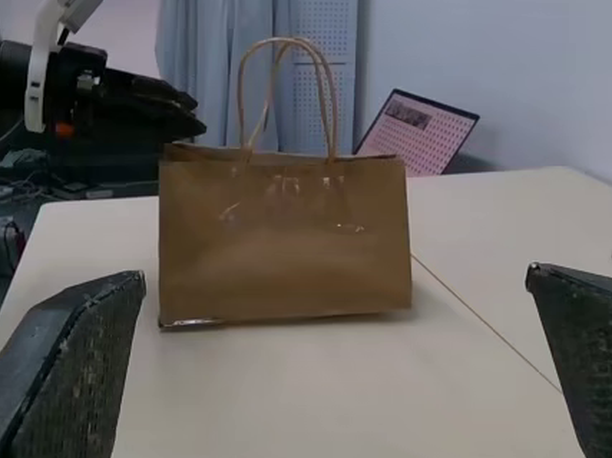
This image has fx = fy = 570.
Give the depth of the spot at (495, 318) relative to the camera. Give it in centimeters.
Around 45 cm.

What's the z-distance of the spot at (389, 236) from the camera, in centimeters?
Around 45 cm.

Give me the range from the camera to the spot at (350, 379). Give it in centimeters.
Around 37 cm.

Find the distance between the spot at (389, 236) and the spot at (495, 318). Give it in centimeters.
Around 10 cm.

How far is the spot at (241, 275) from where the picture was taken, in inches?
Around 17 in.

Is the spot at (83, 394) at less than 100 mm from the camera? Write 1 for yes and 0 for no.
1

